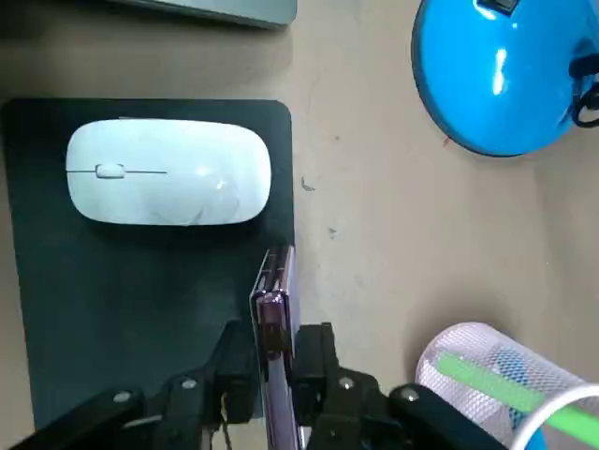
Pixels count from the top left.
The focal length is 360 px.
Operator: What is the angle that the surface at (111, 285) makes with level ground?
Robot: 0°
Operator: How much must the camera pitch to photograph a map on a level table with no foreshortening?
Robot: 11°
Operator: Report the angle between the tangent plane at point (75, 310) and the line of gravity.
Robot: 90°
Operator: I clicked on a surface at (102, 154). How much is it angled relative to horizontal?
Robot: 8°
